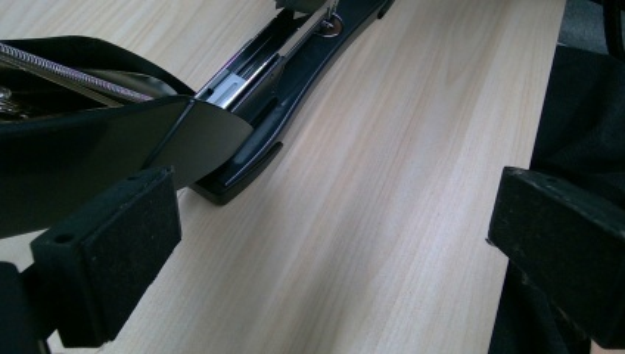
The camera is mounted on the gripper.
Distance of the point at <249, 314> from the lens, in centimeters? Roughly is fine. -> 16cm
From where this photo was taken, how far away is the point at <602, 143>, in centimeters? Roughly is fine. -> 24cm
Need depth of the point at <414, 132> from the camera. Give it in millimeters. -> 205mm
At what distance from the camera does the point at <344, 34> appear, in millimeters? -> 213mm
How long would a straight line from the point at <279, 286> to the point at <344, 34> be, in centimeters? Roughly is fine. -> 16cm
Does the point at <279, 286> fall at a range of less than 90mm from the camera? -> No
